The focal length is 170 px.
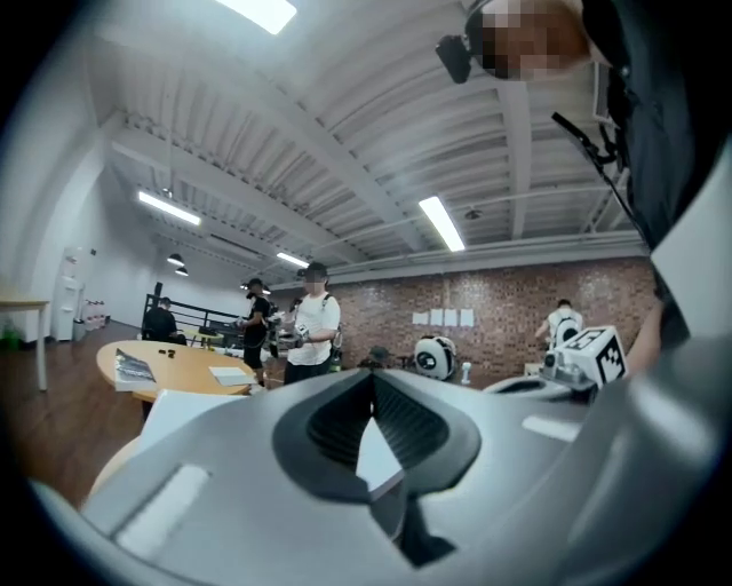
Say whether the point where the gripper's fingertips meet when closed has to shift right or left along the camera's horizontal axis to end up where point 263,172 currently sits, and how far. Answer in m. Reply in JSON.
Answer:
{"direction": "left", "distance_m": 1.404}

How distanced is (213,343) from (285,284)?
8.224 ft

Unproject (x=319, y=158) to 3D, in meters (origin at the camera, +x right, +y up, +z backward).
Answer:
(-0.458, 1.228, -1.405)

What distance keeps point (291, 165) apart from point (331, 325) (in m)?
1.986

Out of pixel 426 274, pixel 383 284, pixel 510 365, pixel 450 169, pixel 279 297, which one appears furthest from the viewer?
pixel 279 297

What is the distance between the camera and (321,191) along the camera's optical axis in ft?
7.392

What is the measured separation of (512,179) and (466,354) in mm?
2564

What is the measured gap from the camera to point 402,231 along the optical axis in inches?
100.29

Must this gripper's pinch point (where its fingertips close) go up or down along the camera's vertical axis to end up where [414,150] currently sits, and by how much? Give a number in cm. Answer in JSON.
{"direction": "up", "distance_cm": 146.6}

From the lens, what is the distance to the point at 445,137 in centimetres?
127.5

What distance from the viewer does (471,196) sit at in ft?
6.368

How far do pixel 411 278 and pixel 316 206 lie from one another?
227.5cm

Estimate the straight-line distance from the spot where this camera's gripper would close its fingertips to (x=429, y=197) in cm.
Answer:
166.8

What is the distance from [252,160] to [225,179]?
1.785 feet

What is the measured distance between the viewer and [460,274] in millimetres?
2939

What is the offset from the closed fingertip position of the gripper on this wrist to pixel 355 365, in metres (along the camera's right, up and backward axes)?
(-0.293, -1.761, -3.638)

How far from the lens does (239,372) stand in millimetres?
878

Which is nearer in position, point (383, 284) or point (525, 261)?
point (525, 261)

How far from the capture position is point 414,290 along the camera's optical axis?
3416 mm

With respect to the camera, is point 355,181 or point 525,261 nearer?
point 355,181

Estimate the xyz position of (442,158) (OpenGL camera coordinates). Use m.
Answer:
(0.795, 1.370, -1.516)

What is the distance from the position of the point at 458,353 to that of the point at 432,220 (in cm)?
218.4

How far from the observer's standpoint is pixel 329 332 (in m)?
1.256

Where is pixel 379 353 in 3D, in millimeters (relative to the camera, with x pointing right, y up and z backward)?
(234, -1347, -3360)

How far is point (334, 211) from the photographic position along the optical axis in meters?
2.683

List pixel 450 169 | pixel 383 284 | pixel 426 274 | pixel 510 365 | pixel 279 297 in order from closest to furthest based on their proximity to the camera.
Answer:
pixel 450 169, pixel 510 365, pixel 426 274, pixel 383 284, pixel 279 297

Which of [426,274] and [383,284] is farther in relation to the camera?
[383,284]
